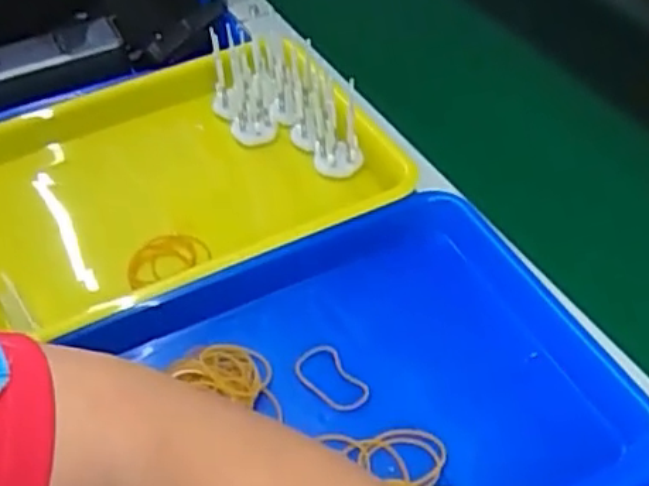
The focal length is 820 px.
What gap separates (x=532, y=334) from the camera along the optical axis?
1.757ft

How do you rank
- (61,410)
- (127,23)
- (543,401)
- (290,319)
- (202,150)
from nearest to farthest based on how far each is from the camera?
(61,410) < (543,401) < (290,319) < (202,150) < (127,23)

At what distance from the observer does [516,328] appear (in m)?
0.54

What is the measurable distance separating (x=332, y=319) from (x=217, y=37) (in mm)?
282

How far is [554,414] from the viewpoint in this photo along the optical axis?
1.670 ft

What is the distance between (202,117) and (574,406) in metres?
0.39

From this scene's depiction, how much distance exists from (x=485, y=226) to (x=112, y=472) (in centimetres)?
37.9

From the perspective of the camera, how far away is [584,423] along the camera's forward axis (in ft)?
1.62

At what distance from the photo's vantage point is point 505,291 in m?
0.56

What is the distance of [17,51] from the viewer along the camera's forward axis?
0.73 metres

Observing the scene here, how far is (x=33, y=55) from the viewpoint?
72.2 centimetres

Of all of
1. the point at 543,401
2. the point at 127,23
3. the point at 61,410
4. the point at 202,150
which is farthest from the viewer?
the point at 127,23

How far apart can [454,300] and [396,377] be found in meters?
0.07

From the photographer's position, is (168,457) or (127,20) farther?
(127,20)

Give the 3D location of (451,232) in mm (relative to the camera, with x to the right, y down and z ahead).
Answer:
(91, -8, 590)

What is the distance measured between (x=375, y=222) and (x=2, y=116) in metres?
0.35

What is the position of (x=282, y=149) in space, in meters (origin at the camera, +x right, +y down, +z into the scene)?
(-0.035, -0.078, 0.679)

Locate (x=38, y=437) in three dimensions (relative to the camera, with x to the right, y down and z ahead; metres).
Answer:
(-0.094, 0.064, 0.269)

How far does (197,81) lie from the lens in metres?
0.72

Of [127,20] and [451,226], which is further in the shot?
[127,20]

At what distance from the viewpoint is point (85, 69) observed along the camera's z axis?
727 millimetres

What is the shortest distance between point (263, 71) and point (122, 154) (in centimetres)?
14.3

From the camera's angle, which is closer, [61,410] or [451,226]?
[61,410]
